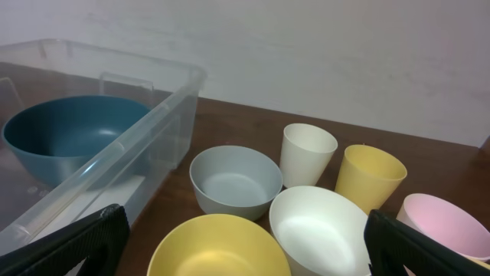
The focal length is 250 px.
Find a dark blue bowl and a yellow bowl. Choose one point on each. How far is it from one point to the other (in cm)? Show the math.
Dark blue bowl: pixel (57, 134), depth ≈ 34.9 cm
Yellow bowl: pixel (218, 245), depth ≈ 26.2 cm
Gap in the image plane ≈ 26.6 cm
Depth gap = 34.9 - 26.2 = 8.7 cm
Straight-line distance = √(gap in the image plane² + depth gap²) = √(26.6² + 8.7²) = 28.0 cm
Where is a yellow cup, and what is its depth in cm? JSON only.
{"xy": [380, 181], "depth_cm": 29.1}
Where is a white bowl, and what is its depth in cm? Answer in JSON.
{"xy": [317, 219], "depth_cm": 31.9}
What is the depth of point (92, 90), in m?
0.419
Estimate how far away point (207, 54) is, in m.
0.568
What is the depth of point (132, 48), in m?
0.579
